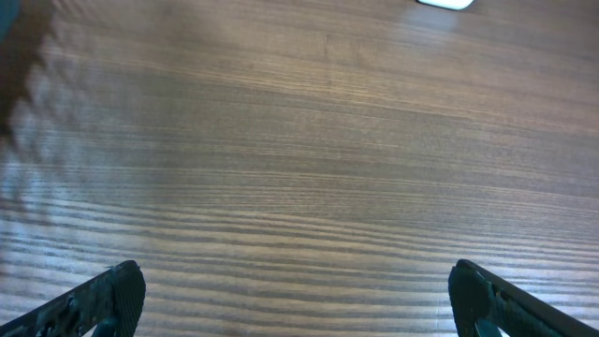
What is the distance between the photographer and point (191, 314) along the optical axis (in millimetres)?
170

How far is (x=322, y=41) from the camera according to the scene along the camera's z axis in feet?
1.071

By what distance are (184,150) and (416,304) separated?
193mm

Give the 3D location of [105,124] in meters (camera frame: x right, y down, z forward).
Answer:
(-0.143, -0.033, 0.221)

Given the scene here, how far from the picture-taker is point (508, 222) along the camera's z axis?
250 mm

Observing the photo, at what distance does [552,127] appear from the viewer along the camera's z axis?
1.082 feet

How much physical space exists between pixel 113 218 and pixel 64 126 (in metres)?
0.084

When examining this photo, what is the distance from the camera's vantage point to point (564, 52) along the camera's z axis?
1.405 feet

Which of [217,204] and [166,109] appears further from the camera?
[166,109]

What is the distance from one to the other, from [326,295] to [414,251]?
7.4 centimetres

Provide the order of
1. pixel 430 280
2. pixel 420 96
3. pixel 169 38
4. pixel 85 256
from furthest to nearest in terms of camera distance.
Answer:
pixel 420 96 > pixel 169 38 > pixel 430 280 > pixel 85 256

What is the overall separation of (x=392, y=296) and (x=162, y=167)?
18.0 centimetres

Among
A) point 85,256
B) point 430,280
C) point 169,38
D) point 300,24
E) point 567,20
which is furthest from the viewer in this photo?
point 567,20

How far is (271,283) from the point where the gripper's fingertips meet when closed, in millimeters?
101

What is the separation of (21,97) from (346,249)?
259 mm

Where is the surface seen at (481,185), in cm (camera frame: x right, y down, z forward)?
(15.9, 1.5, 26.4)

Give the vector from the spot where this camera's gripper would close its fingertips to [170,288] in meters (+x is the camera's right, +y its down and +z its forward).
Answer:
(-0.074, 0.036, 0.079)

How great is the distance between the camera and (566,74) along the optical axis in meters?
0.398

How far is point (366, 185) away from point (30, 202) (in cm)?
22.4

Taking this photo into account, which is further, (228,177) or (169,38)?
(169,38)

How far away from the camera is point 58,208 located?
0.606ft

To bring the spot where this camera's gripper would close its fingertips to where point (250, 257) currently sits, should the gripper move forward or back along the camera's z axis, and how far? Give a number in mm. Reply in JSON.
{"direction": "forward", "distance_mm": 97}

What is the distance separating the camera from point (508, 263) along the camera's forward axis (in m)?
0.229

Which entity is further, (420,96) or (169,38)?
(420,96)

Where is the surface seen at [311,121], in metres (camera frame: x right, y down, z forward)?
(0.010, -0.041, 0.264)

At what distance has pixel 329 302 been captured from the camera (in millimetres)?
188

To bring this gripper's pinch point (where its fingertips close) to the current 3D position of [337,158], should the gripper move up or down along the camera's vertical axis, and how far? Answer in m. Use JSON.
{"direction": "up", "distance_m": 0.042}
